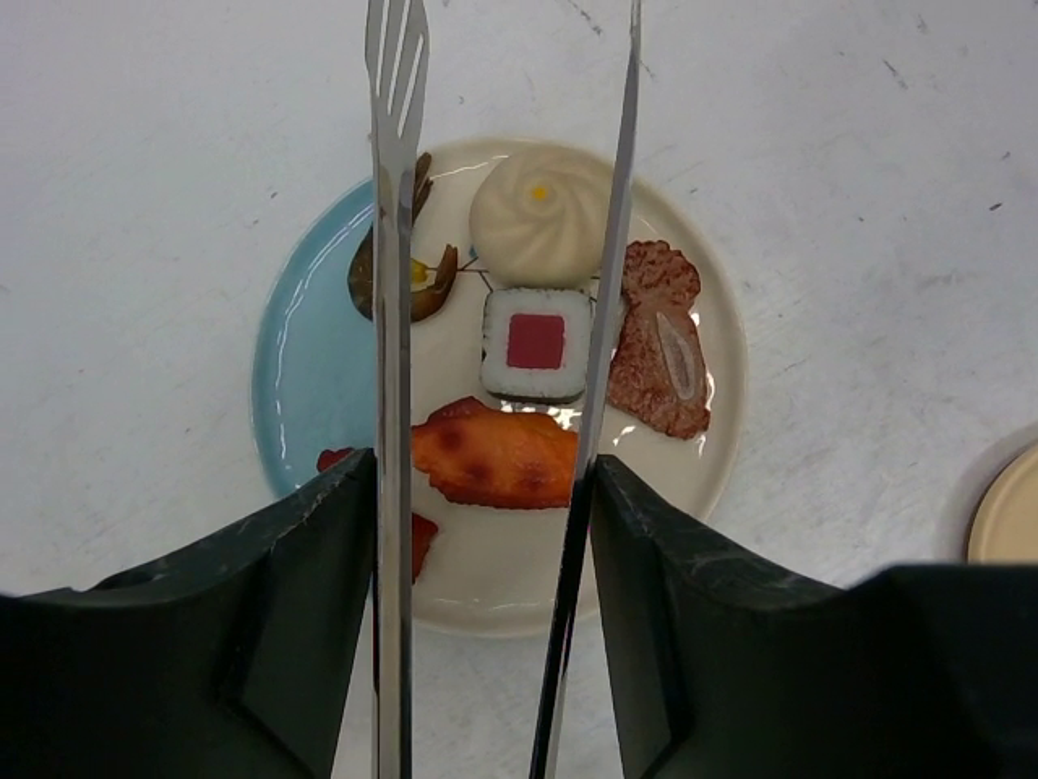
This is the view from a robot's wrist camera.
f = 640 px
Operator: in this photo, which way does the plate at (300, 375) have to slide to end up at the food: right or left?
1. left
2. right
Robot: 2. right
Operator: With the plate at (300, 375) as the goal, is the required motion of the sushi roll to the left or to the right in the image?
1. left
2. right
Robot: 1. left
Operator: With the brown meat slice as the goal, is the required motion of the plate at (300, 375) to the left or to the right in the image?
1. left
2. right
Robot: 2. right
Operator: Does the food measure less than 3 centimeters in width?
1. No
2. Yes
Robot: 1. No
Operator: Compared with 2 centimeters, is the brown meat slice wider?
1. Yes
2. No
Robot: 1. Yes
